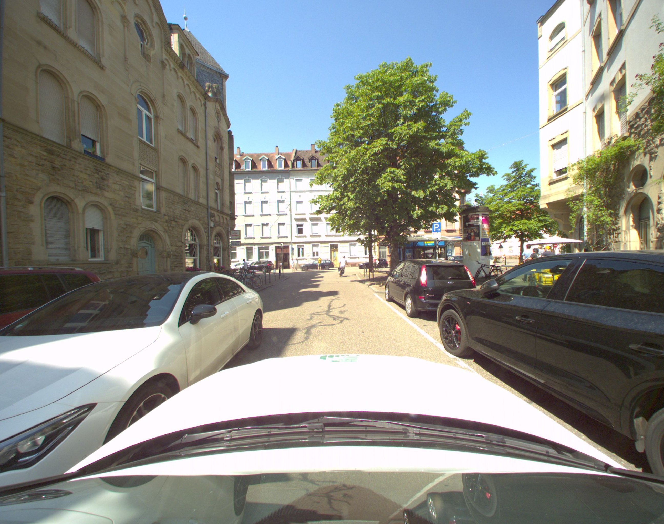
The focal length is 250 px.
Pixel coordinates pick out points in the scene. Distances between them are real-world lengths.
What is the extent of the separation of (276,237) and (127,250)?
29329mm

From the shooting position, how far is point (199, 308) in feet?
8.54

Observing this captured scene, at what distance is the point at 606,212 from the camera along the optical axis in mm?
9523

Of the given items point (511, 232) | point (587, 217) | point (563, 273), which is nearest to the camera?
point (563, 273)

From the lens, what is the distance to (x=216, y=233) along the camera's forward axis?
60.9 ft

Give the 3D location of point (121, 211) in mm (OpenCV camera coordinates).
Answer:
(-8856, -1973, 10210)

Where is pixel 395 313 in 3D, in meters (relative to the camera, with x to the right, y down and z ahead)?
(1.72, 1.52, 7.22)

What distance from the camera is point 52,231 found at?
784cm

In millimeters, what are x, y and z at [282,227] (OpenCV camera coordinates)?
(-8703, -5248, 39756)

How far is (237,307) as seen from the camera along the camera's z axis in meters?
3.68

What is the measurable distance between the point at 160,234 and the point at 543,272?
49.0 feet

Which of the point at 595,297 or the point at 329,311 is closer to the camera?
the point at 595,297

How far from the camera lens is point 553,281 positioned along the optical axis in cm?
249

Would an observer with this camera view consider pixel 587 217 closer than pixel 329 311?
No

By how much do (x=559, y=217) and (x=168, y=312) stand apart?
63.5 ft

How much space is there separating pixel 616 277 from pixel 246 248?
41.2 metres

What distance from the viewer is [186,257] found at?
15.1 metres

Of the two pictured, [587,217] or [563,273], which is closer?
[563,273]

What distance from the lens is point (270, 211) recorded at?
130 feet

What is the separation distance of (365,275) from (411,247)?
175 inches

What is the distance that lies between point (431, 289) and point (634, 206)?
8.37 m

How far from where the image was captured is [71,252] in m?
8.39

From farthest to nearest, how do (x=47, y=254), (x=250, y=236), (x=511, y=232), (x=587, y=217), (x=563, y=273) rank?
(x=250, y=236), (x=511, y=232), (x=587, y=217), (x=47, y=254), (x=563, y=273)
